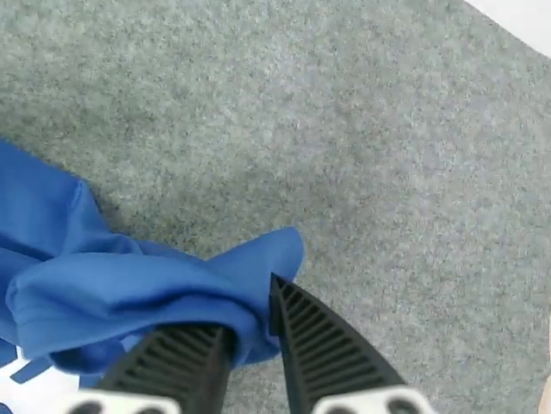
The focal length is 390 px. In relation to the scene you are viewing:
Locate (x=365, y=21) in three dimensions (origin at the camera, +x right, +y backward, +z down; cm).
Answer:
(7.7, -32.4, -15.0)

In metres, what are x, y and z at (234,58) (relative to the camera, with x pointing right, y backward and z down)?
(-0.027, -0.279, -0.103)

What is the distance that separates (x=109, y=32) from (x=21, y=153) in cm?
9.4

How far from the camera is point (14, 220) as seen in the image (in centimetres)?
19.9

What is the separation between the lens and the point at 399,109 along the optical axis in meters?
0.34

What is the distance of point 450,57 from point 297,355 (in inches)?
14.00

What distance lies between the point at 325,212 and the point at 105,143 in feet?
0.54

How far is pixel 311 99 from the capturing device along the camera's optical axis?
0.30 meters

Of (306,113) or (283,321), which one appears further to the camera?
(306,113)

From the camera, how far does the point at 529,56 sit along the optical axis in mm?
401

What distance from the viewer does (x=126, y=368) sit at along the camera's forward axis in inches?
3.29

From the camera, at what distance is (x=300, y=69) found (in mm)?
300

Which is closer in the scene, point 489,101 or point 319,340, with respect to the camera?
point 319,340

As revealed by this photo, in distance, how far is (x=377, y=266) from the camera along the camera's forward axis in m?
0.33

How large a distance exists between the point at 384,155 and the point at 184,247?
7.18 inches

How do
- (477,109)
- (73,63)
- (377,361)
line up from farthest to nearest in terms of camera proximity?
(477,109) → (73,63) → (377,361)

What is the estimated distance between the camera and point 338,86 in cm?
31.4

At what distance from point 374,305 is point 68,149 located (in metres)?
0.26

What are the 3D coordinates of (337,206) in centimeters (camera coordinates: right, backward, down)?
(5.2, -31.2, 0.2)

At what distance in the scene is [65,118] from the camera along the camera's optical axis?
0.24m

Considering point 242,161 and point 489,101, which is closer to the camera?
point 242,161

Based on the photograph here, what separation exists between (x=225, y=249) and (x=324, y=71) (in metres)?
0.16

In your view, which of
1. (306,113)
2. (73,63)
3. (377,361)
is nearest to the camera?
(377,361)
